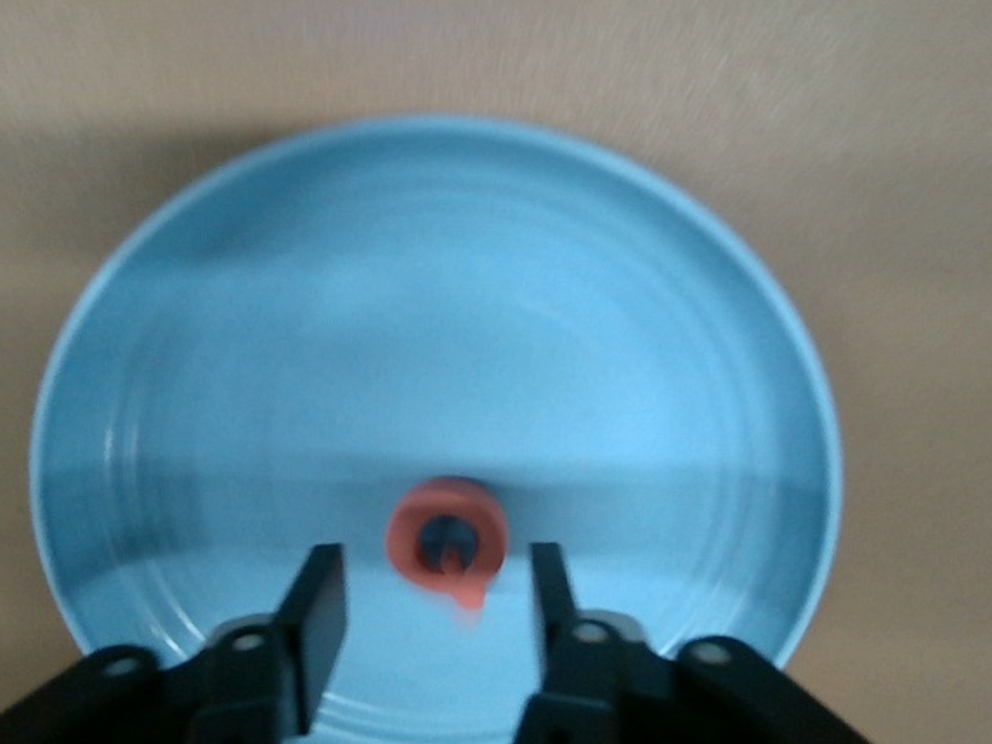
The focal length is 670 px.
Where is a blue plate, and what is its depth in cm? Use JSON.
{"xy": [234, 344], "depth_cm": 17.0}
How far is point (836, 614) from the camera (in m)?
0.201
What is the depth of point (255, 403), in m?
0.176
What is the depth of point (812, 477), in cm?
16.5
